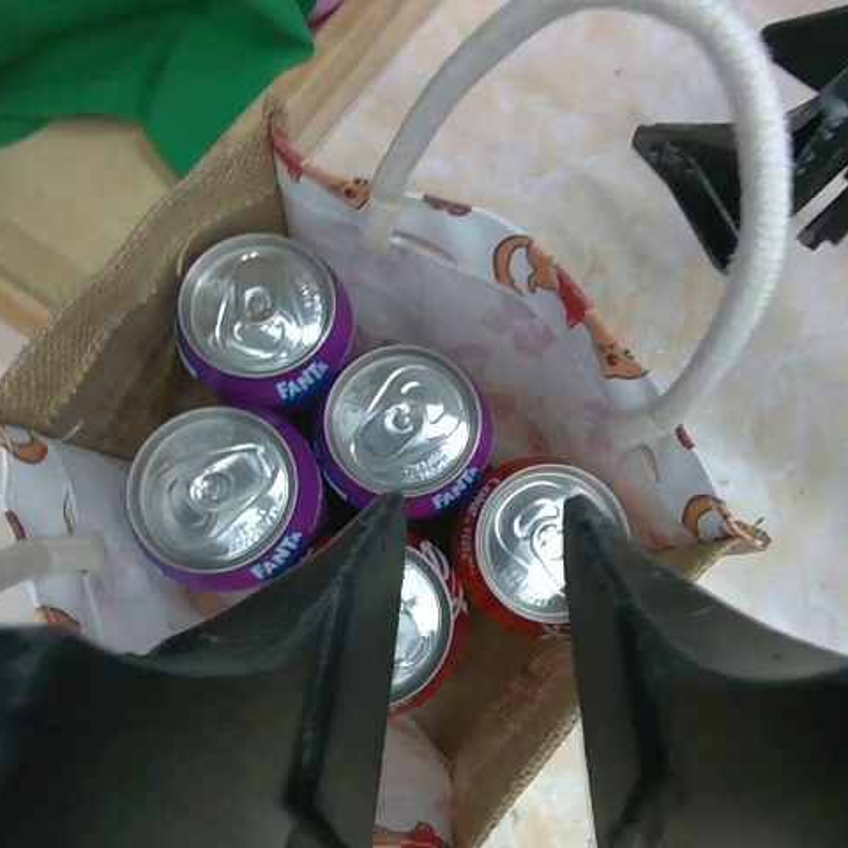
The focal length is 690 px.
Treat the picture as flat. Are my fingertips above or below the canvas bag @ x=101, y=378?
Below

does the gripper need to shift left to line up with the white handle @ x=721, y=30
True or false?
False

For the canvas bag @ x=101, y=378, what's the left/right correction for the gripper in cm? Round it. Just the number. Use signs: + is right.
-13

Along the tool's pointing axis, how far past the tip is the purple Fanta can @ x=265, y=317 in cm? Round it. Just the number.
10

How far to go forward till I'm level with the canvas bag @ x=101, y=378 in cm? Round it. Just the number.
7

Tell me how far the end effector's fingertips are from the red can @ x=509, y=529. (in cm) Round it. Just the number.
9

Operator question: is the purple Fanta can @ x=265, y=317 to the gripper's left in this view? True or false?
True

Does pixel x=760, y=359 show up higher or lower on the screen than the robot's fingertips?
Higher

